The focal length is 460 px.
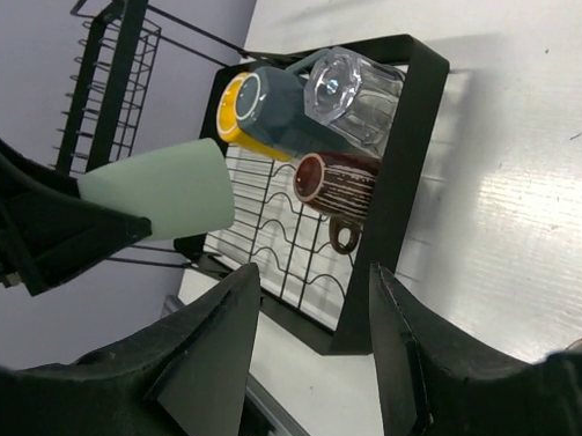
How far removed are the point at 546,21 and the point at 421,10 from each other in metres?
0.15

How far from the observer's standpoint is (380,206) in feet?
1.22

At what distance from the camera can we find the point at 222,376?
10.2 centimetres

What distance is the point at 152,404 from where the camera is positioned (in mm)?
64

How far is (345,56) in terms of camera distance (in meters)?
0.37

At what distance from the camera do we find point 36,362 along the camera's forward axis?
0.77m

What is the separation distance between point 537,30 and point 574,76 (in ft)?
0.19

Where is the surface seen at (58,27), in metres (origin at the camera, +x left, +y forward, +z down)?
(0.340, 0.689, -0.280)

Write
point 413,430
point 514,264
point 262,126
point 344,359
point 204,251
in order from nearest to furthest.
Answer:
point 413,430
point 514,264
point 262,126
point 344,359
point 204,251

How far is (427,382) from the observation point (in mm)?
61

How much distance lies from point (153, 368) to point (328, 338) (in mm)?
373

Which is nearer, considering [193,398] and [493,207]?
[193,398]

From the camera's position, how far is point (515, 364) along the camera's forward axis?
0.07 m

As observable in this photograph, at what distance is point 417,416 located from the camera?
64 millimetres

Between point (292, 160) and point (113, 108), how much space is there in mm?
223

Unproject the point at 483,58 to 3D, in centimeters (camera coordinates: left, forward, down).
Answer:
(-17.1, 39.1, -14.3)

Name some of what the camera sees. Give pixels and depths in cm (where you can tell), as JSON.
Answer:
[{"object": "faceted clear glass", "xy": [348, 88]}, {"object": "ribbed brown mug", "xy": [337, 189], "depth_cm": 36.6}]

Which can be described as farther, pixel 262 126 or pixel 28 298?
pixel 28 298
